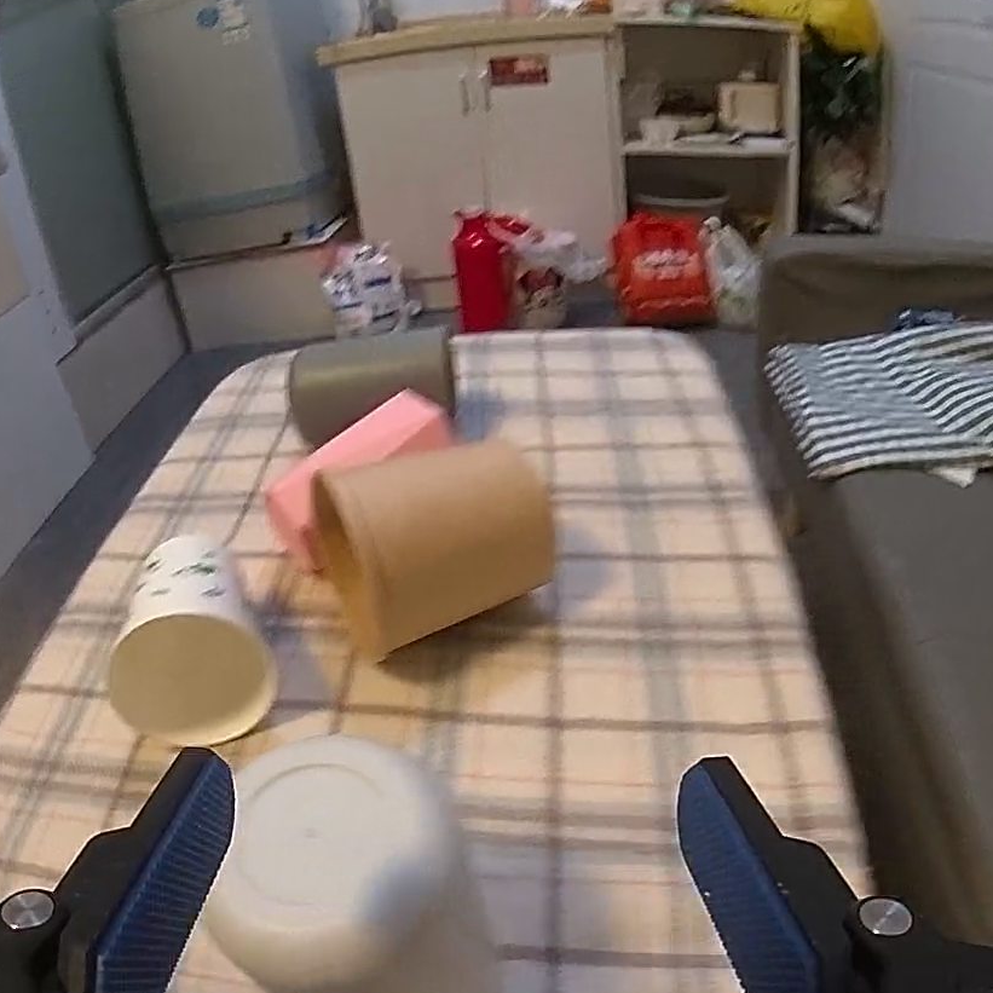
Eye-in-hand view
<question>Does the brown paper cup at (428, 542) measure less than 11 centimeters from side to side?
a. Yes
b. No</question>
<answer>a. Yes</answer>
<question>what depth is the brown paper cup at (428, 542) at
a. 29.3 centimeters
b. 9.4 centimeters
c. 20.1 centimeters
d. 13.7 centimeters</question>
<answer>a. 29.3 centimeters</answer>
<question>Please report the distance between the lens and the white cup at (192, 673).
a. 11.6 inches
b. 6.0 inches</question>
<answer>a. 11.6 inches</answer>
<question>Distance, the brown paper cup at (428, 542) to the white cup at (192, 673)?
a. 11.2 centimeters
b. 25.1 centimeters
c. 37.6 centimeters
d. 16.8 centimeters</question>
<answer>a. 11.2 centimeters</answer>
